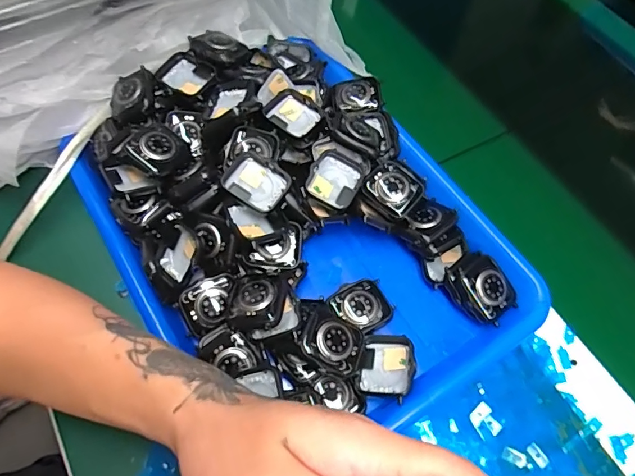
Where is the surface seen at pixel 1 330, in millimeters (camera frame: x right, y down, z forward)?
(-168, 49, 239)

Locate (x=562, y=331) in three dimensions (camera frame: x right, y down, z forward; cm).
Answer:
(18.2, 7.0, 33.5)

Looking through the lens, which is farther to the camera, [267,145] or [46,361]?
[267,145]

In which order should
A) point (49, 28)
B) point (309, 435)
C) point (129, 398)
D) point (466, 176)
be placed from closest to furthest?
point (309, 435) < point (129, 398) < point (49, 28) < point (466, 176)

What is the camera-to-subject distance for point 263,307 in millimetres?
291

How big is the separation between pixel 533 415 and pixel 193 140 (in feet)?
1.042

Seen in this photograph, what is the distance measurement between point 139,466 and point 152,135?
22.3 cm

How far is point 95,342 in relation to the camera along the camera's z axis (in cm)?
22.8

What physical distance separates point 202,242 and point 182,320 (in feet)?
0.180

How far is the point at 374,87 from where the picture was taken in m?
0.384

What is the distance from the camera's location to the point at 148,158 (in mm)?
323

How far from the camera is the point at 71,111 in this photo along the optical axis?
34.9 centimetres

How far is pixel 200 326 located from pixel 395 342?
135mm

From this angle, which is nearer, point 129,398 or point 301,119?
point 129,398

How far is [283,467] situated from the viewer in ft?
0.528

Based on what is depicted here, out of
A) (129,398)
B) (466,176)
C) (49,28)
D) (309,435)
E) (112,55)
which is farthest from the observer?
(466,176)

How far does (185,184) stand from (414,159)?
0.183 metres

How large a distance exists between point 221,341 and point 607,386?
0.271 metres

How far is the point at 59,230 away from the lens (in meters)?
0.354

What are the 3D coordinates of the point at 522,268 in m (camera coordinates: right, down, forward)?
(0.149, 0.022, 0.327)

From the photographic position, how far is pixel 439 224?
1.114 feet

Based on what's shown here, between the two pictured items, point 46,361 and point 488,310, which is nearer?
point 46,361

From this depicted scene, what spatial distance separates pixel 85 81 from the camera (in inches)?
13.85
